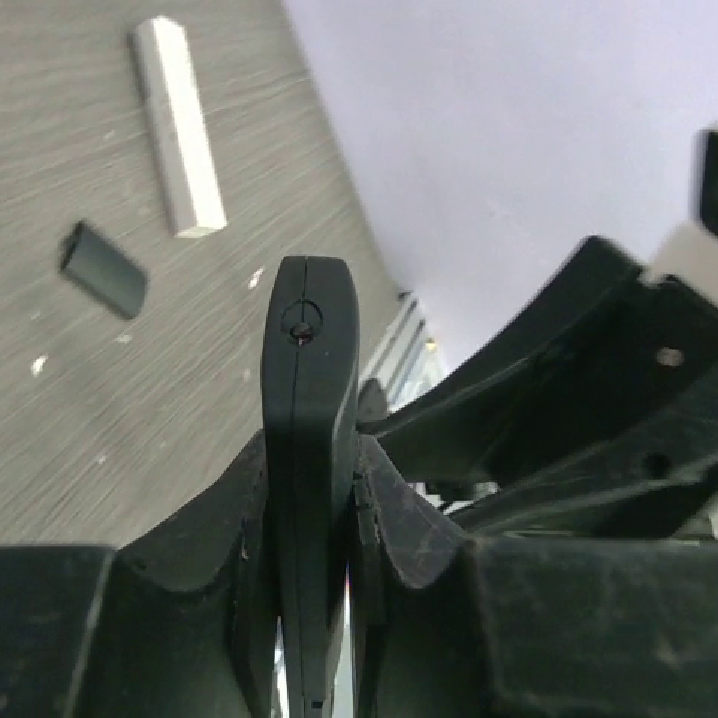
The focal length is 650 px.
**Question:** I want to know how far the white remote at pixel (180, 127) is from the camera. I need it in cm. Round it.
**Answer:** About 45 cm

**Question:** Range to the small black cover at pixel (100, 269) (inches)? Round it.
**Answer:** About 15 in

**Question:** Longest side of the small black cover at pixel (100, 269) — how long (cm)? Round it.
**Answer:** About 6 cm

